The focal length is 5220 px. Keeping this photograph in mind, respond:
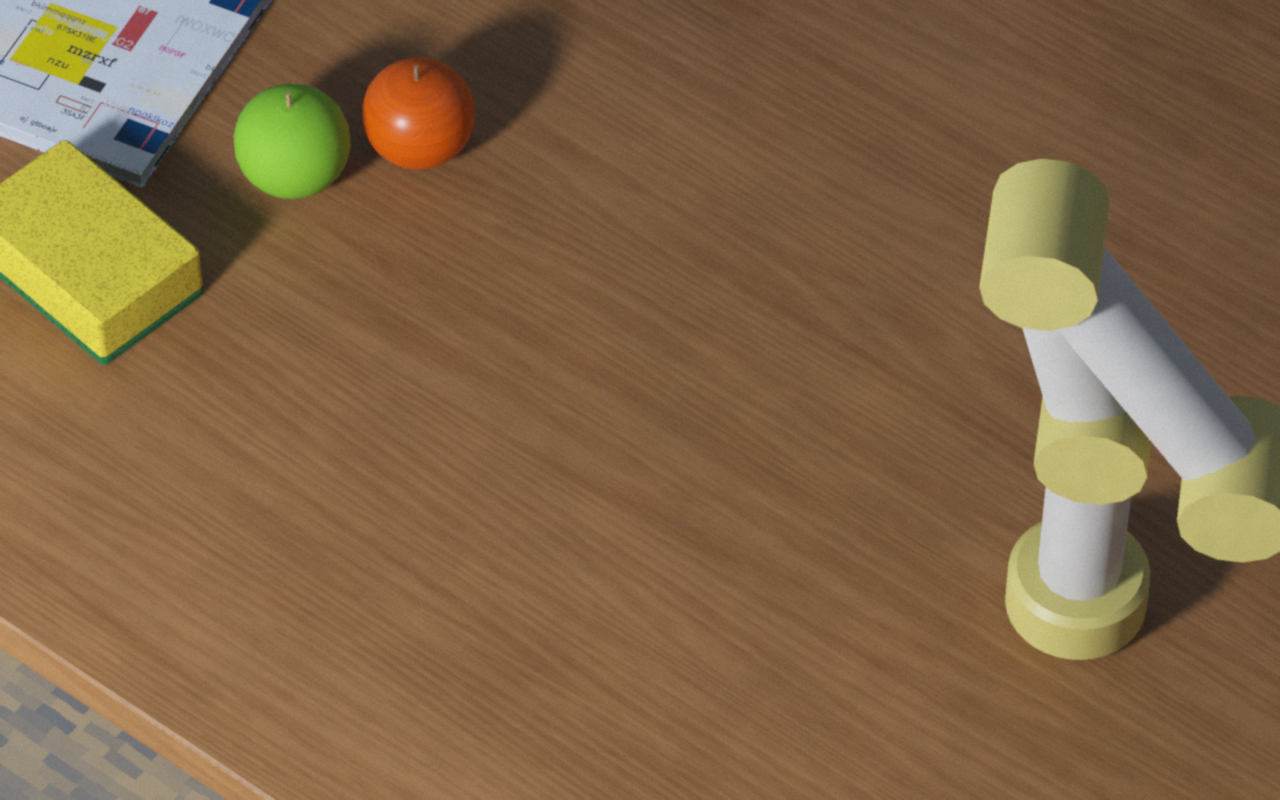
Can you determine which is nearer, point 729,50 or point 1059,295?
point 1059,295

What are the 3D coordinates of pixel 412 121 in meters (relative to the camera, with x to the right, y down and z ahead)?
(-0.124, -0.151, 2.838)

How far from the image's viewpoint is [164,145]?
2.885m

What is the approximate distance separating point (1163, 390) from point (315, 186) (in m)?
0.562

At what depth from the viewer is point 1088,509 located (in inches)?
102.30

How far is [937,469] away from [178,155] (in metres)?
0.466

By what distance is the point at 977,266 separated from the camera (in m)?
2.838

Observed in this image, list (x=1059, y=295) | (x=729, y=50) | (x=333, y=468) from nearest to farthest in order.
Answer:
(x=1059, y=295)
(x=333, y=468)
(x=729, y=50)

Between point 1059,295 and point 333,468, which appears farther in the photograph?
point 333,468

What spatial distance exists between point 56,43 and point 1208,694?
0.753m

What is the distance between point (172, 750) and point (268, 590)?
0.102m

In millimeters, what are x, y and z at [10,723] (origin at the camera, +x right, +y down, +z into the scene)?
(-443, 228, 3678)

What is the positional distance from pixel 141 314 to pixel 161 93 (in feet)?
0.540

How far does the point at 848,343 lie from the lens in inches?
110.47

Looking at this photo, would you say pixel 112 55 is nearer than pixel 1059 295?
No

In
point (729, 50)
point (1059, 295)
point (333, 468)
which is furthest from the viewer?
point (729, 50)

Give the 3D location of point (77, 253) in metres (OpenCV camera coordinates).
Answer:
(-0.301, -0.078, 2.794)

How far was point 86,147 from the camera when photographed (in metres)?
2.875

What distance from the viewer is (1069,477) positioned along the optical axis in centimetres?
256.5

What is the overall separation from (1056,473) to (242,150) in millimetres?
530

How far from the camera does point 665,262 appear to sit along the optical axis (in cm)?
284.0

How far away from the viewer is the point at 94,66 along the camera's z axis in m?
2.911

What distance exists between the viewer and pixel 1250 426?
2527mm
